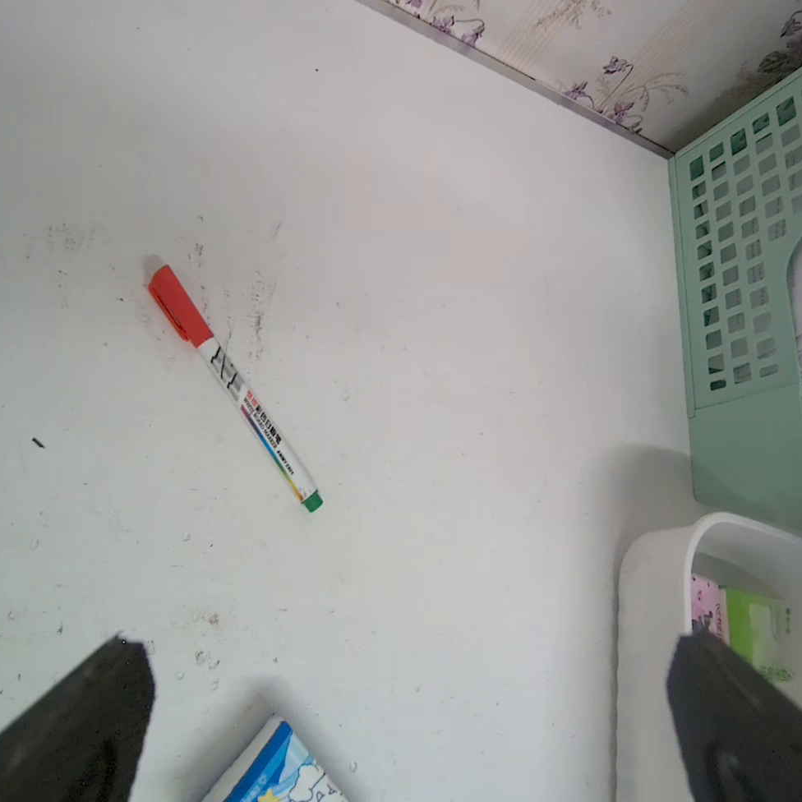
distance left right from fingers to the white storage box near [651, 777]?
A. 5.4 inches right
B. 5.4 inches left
A.
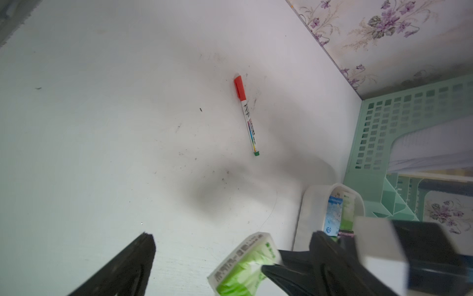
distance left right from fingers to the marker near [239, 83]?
0.4 inches right
